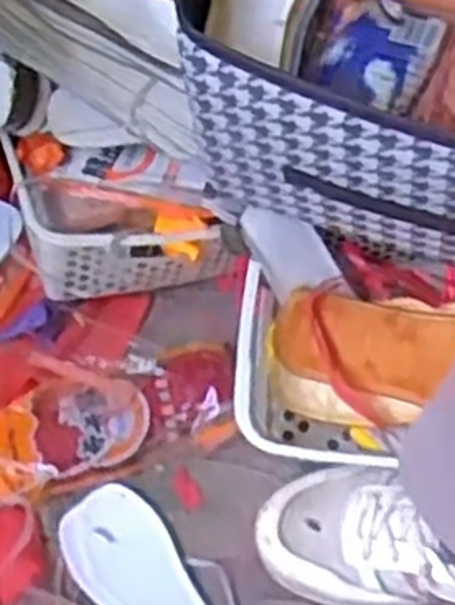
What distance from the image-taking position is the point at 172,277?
840mm

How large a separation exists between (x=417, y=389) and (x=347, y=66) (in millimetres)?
238

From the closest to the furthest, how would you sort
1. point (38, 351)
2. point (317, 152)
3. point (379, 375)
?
point (317, 152)
point (379, 375)
point (38, 351)

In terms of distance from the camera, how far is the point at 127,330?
2.720ft

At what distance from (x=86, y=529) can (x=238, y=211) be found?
0.25m

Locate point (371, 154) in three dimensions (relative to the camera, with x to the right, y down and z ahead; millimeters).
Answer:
(82, -84, 573)

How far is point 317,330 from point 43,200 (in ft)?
0.75

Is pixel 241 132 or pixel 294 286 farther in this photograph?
pixel 294 286

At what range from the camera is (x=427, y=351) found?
2.393ft

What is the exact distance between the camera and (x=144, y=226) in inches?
31.03

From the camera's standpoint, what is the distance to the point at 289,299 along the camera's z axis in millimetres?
753

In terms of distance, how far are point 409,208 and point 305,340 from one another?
0.16 metres

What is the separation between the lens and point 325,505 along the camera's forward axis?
0.72m

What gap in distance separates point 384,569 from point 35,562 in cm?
23.6

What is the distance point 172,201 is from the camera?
0.78 meters

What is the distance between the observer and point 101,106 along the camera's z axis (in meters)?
0.75

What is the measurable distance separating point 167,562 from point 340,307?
0.697ft

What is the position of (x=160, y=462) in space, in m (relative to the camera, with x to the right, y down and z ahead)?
(-0.048, 0.115, 0.786)

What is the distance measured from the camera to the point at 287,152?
61.6cm

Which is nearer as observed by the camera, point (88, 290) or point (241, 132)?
point (241, 132)

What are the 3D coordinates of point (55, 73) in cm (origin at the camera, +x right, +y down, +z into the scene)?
(-12.8, -17.0, 75.2)

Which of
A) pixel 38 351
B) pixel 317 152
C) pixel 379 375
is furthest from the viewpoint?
pixel 38 351
